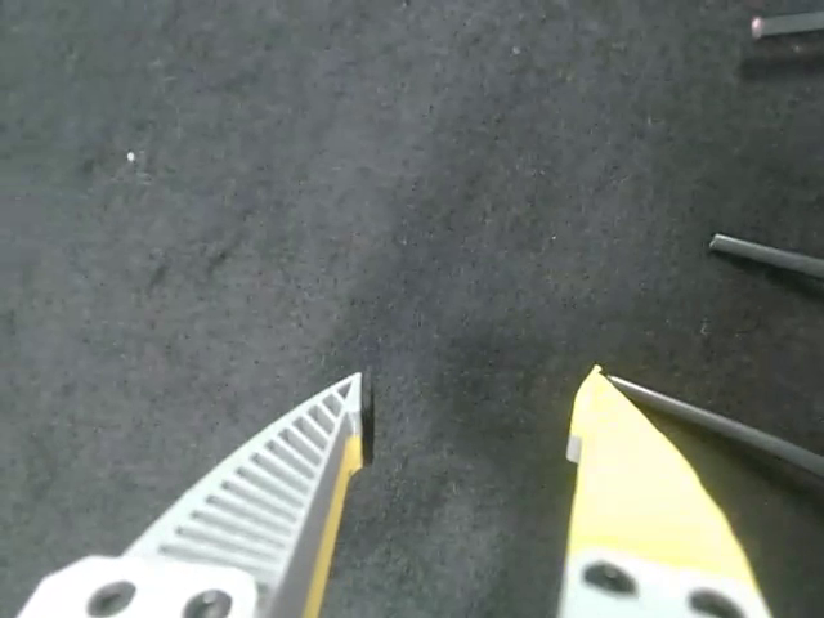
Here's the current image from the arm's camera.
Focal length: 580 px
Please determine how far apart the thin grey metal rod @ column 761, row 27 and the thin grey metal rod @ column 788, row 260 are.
about 6.0 centimeters
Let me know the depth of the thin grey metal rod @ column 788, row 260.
about 15.3 centimeters
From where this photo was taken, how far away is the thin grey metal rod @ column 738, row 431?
about 15.6 centimeters
